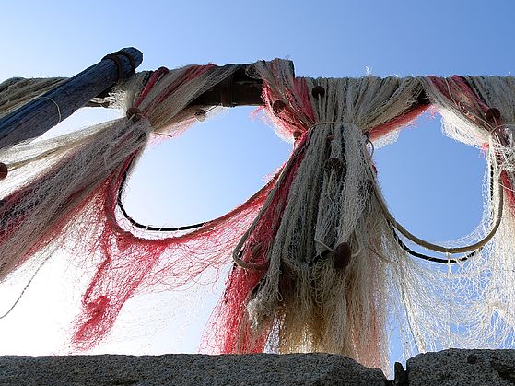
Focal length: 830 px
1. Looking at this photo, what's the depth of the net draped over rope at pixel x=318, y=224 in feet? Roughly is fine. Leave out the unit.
12
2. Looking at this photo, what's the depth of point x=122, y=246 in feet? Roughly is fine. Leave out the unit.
14
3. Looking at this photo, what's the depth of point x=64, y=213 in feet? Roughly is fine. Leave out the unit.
13
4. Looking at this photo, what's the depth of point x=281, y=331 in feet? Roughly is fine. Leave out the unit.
11
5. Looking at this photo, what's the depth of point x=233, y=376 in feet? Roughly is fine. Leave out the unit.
9
